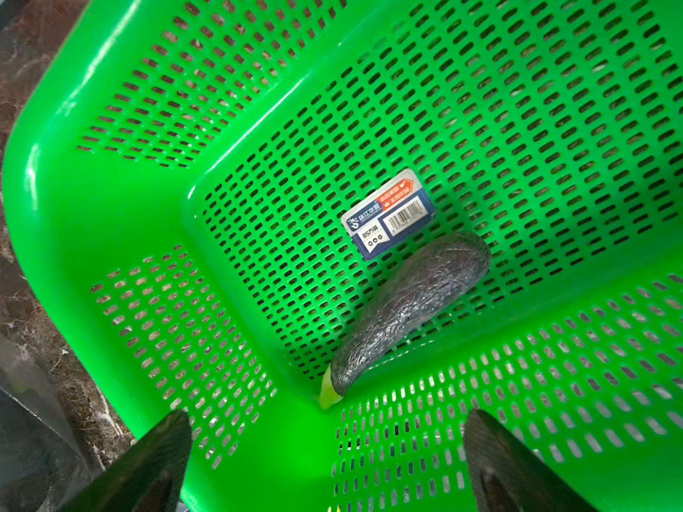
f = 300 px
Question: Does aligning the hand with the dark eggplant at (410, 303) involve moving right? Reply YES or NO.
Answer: YES

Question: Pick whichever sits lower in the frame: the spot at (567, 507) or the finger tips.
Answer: the spot at (567, 507)

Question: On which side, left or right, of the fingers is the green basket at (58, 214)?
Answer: left

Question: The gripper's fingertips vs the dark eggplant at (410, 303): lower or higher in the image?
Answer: lower

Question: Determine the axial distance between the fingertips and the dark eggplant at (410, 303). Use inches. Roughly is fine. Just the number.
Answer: 3

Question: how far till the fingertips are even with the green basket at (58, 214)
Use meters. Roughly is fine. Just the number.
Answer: 0.09

